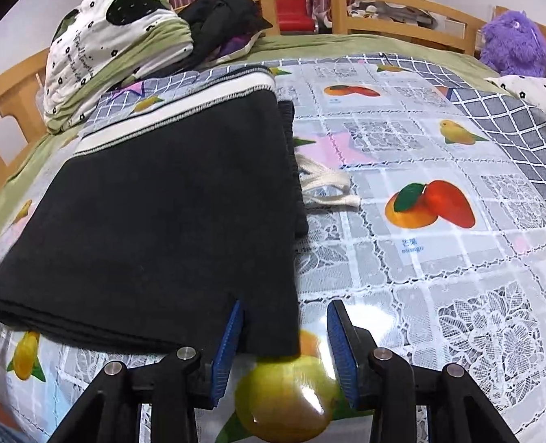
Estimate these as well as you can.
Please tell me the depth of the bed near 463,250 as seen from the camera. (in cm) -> 14.0
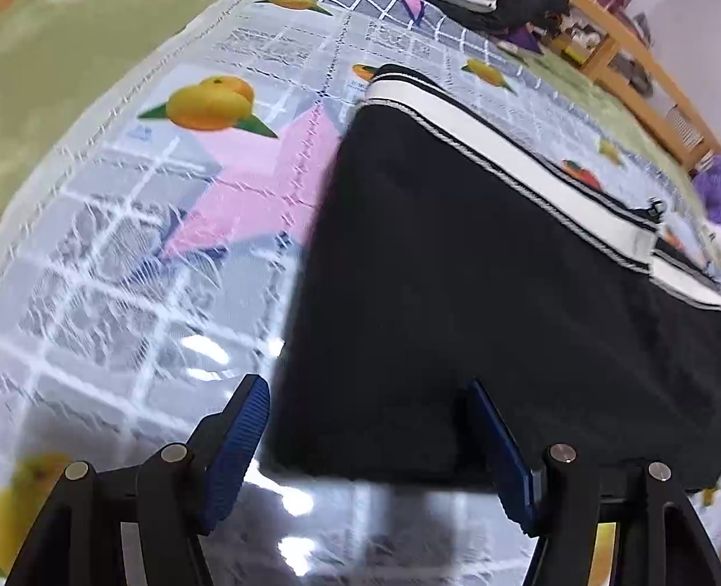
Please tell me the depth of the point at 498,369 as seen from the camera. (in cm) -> 14.6
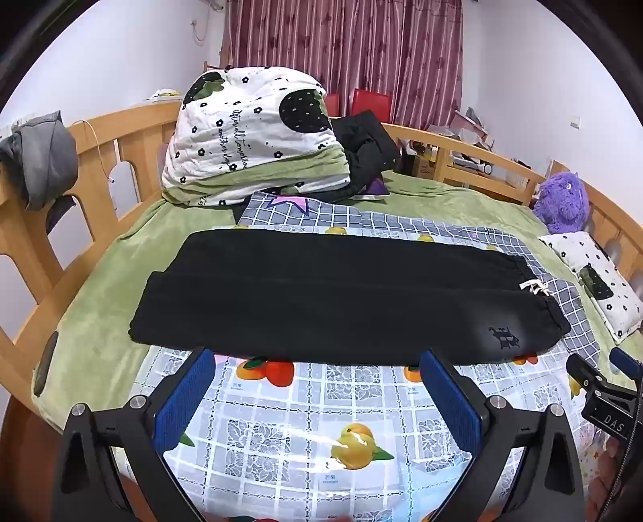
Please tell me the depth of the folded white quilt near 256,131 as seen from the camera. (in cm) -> 62.3
